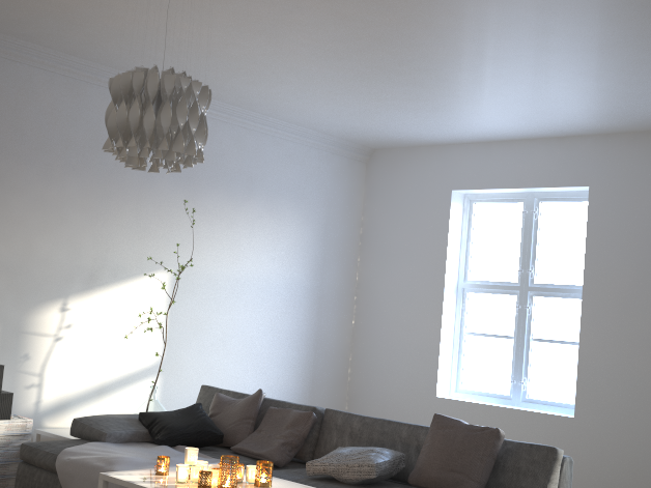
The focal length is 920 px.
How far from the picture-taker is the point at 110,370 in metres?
6.22

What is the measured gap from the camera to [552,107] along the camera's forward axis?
617 cm

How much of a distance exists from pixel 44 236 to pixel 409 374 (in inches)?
132

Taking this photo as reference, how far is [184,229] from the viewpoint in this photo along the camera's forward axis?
22.0ft

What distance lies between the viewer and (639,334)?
653 centimetres

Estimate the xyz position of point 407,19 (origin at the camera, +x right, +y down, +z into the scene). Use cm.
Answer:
(41, -113, 461)

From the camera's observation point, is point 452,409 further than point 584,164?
Yes

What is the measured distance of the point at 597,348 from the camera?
6.71m

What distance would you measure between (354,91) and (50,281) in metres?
2.35

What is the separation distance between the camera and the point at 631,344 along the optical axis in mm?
6554

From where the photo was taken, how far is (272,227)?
740 centimetres

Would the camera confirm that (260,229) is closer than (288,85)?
No

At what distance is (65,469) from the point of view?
15.5 ft

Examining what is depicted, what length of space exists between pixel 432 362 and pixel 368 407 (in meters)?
0.77

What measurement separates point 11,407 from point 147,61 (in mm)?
2295

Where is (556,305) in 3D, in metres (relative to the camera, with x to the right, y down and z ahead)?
(1.80, 0.48, 7.24)

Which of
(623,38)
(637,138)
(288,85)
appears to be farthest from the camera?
(637,138)

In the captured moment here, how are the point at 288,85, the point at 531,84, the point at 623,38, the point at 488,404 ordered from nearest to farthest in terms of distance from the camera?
the point at 623,38 < the point at 531,84 < the point at 288,85 < the point at 488,404

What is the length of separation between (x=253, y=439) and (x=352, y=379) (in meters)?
2.82

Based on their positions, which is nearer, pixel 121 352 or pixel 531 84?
pixel 531 84

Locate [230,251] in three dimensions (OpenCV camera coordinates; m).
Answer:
(-0.73, 0.06, 7.05)

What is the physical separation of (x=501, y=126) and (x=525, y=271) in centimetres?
124

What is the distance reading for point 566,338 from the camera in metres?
7.15
